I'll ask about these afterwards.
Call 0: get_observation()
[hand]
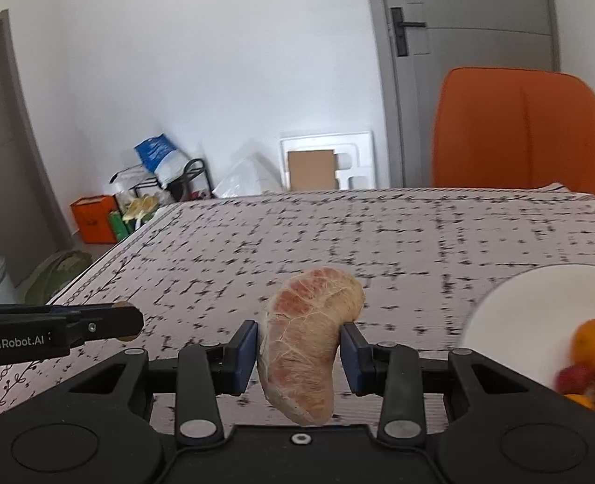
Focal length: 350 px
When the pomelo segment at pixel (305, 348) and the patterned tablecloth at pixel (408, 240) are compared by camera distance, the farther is the patterned tablecloth.
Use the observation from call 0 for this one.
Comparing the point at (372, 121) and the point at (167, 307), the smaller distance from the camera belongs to the point at (167, 307).
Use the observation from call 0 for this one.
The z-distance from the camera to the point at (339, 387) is 215 mm.
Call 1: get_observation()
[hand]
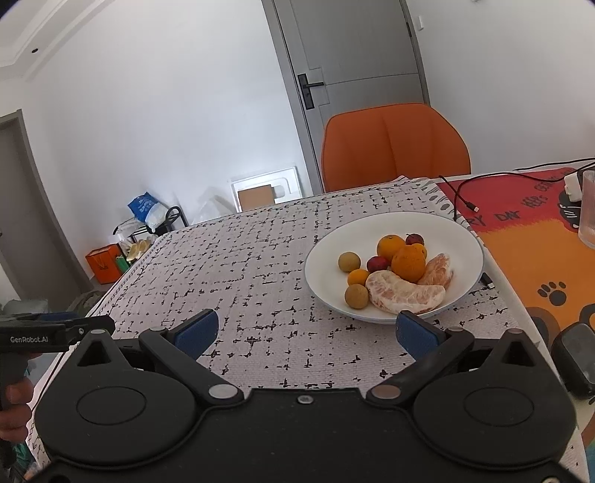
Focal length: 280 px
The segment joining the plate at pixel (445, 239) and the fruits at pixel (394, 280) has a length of 104 mm.
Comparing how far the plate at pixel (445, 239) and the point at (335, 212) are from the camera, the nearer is the plate at pixel (445, 239).
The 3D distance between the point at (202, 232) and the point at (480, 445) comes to 643 mm.
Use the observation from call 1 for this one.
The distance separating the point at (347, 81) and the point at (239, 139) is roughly 800 mm.
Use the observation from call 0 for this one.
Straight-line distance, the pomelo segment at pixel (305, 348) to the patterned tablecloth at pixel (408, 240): 257 mm.
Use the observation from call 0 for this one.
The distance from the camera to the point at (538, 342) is 189 mm.
